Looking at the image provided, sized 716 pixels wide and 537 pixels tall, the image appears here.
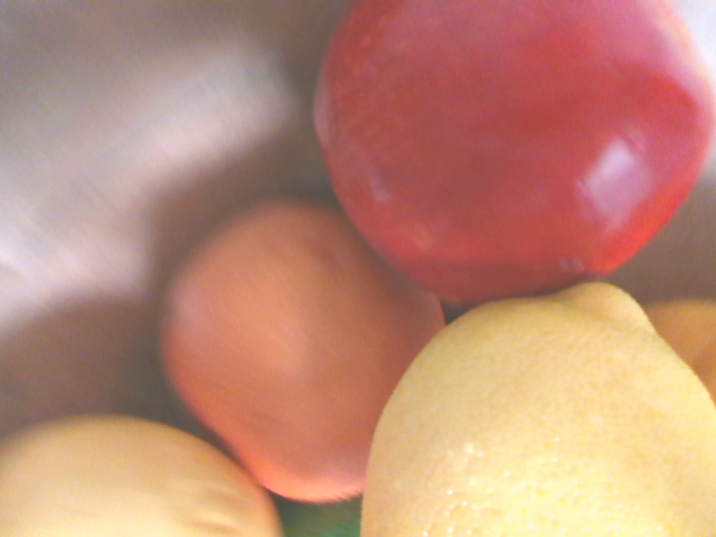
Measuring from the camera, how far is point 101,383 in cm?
18.9

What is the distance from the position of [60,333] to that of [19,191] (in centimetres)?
4.1

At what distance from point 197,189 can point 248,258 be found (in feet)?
0.09

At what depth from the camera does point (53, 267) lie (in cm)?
17.0

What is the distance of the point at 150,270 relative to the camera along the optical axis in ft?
0.59

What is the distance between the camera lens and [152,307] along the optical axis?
7.35 inches

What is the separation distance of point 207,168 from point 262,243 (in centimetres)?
2.6

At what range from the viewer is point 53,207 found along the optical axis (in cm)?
16.3

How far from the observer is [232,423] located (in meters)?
0.17

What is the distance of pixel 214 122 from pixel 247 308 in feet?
0.15

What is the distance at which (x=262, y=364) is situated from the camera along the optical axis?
0.518ft

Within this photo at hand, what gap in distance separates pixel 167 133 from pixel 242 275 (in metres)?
0.04

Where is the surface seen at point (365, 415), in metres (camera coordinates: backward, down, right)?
(-0.158, 0.036, 0.001)

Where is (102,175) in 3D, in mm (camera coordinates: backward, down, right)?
(-164, -21, -62)

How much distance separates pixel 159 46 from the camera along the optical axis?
0.490 feet

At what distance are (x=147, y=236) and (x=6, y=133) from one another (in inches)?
1.62

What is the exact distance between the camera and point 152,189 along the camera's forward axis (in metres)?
0.17

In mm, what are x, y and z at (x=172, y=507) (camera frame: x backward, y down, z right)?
(-151, 54, -41)
